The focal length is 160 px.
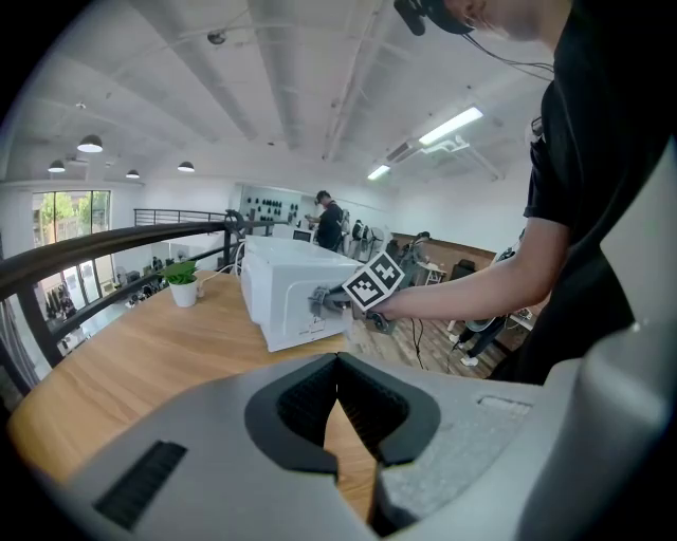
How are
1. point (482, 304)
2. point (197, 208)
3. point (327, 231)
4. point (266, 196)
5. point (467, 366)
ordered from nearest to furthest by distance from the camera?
point (482, 304)
point (467, 366)
point (327, 231)
point (197, 208)
point (266, 196)

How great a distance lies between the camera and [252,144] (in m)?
4.27

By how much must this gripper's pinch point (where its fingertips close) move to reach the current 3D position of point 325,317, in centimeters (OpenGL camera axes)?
(-4.0, -7.3, -31.6)

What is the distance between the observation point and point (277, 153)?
14.868ft

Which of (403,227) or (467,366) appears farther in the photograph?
(403,227)

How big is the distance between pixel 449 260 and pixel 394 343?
2470mm

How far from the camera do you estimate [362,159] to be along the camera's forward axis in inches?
167.91

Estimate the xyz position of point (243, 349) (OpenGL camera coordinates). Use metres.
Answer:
(-0.260, -0.218, -0.384)

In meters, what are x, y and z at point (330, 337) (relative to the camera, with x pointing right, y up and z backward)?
(-0.022, -0.226, -0.519)

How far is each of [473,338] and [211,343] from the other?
3154 millimetres

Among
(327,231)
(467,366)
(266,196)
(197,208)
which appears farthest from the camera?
(266,196)

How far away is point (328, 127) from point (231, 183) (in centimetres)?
388.1

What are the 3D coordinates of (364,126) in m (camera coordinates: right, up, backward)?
(0.597, 3.192, -2.773)

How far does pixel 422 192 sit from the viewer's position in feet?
13.32

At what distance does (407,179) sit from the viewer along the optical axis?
180.21 inches

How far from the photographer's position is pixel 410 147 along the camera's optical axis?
2.24m

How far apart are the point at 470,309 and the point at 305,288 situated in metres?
0.35

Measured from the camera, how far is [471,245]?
2.58 meters

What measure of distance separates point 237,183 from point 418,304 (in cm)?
669.1

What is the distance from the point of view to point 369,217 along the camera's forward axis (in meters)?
5.41

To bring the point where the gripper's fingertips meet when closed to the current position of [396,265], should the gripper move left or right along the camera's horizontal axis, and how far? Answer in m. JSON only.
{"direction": "right", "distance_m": 0.102}

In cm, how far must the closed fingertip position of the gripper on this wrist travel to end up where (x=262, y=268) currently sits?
31.5

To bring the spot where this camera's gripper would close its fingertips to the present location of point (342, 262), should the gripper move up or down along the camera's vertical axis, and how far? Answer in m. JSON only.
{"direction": "up", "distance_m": 0.079}

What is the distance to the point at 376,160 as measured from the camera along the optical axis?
4123mm

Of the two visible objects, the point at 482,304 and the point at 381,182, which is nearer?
the point at 482,304

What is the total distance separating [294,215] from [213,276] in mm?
6368

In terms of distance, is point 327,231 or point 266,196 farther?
point 266,196
